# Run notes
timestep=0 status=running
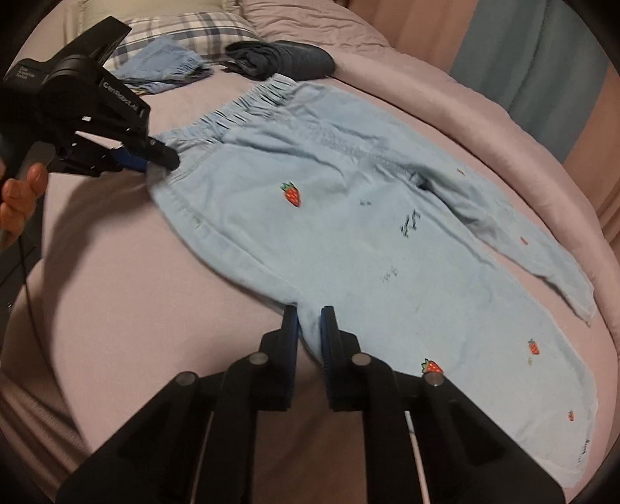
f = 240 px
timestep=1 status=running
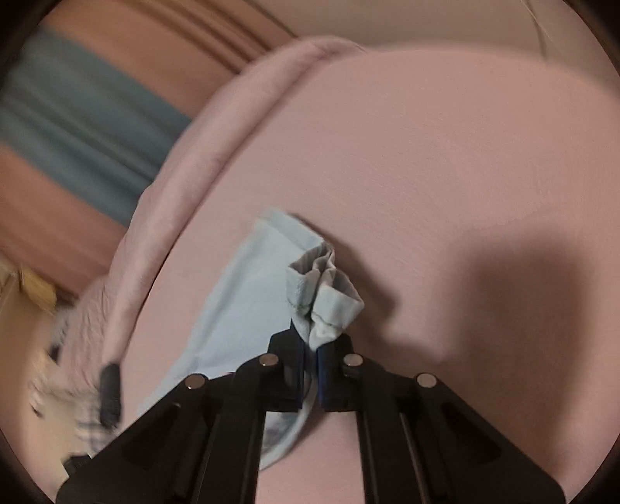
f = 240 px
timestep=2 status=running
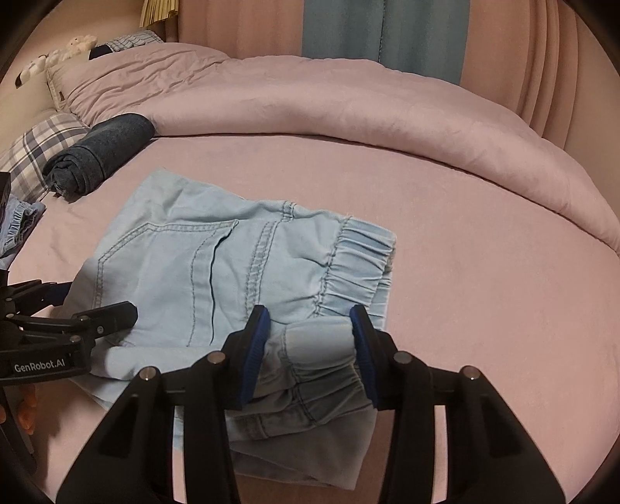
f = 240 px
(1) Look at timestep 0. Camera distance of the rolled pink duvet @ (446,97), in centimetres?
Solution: About 36.5 centimeters.
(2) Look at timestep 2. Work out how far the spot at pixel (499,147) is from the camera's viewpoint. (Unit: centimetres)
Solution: About 25.2 centimeters.
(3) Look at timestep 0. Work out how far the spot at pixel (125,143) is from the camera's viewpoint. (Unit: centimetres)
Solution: About 11.1 centimeters.
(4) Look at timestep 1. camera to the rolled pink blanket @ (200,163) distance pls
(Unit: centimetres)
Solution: About 45.4 centimeters.
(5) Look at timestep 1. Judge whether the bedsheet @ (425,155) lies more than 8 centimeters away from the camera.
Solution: Yes.
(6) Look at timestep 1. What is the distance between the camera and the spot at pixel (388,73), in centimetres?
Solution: About 23.5 centimeters.
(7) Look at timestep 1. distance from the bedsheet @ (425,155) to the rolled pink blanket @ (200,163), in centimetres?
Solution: About 45.6 centimeters.
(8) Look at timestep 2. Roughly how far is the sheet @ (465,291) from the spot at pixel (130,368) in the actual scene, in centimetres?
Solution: About 23.1 centimeters.
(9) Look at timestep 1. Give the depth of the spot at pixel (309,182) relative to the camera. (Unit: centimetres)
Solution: About 24.5 centimeters.
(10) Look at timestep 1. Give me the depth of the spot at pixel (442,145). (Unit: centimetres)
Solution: About 15.2 centimeters.
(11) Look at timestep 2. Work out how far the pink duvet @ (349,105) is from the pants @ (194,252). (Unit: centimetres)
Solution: About 29.5 centimeters.
